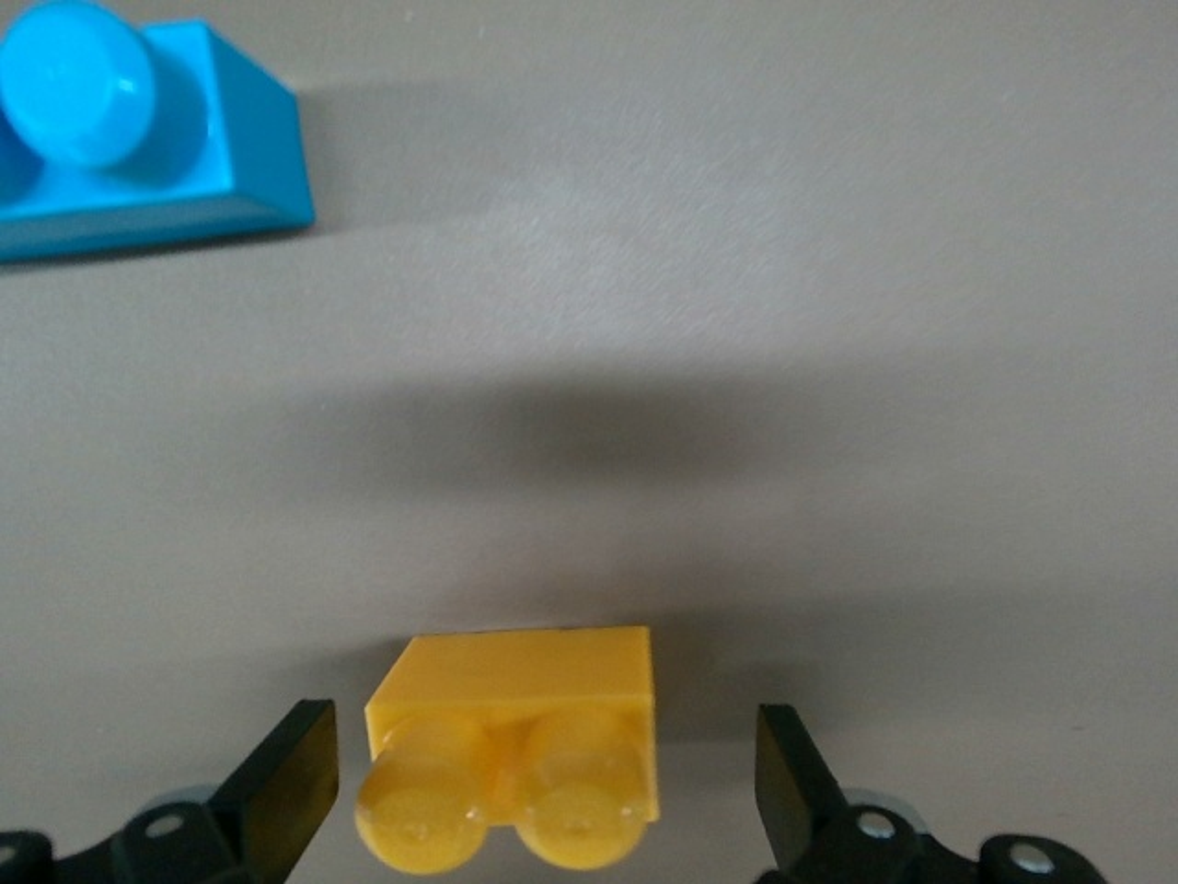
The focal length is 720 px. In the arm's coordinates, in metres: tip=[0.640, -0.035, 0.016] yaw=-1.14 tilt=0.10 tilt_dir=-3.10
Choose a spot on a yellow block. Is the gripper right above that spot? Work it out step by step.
Yellow block: pixel (510, 746)
Where the gripper would land: (549, 719)
Error right in the picture ≈ -0.007 m
Error up in the picture ≈ 0.001 m
Picture right, in the arm's axes = (cos(yaw), sin(yaw)) = (cos(-1.14), sin(-1.14)) = (0.418, -0.909)
Picture up, in the arm's axes = (-sin(yaw), cos(yaw)) = (0.909, 0.418)
Move = error right × picture right + error up × picture up = -0.007 × (0.418, -0.909) + 0.001 × (0.909, 0.418) = (-0.002, 0.007) m
Goal = tip + move = (0.640, -0.035) + (-0.002, 0.007) = (0.638, -0.028) m
Distance to move = √((-0.002)² + 0.007²) = 0.007 m
Lined up (within 0.02 m)? 0.007 < 0.02, so yes
